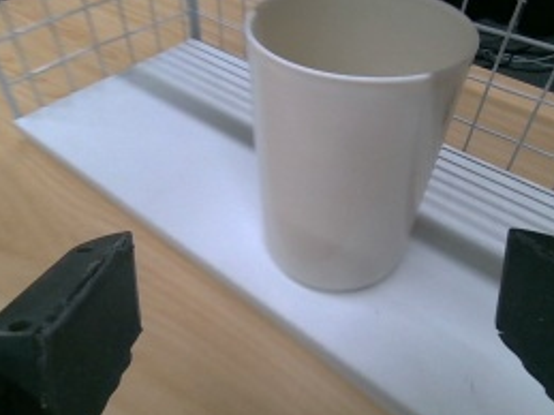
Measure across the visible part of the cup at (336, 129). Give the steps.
Actual size: about 6.3 cm
Edge pixels: (256, 101), (433, 164)
Size in pixels = sqrt((433 - 256)^2 + (164 - 101)^2) = 188 px
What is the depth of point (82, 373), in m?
0.07
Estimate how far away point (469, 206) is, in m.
0.24
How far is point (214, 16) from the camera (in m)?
0.43
